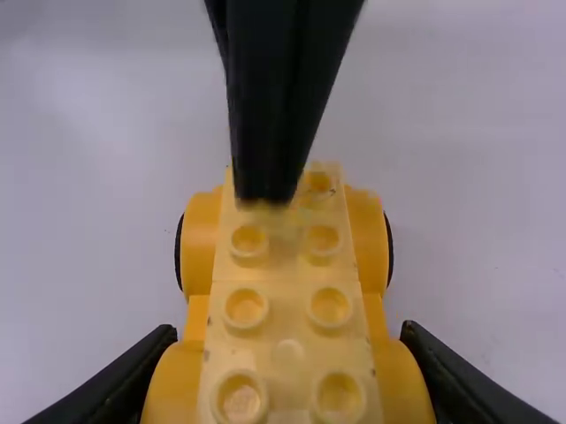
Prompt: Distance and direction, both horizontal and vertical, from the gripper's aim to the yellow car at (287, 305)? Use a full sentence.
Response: In its own frame, the gripper should go toward the yellow car at (287, 305) by 0.0 cm to the right and 2.6 cm up.

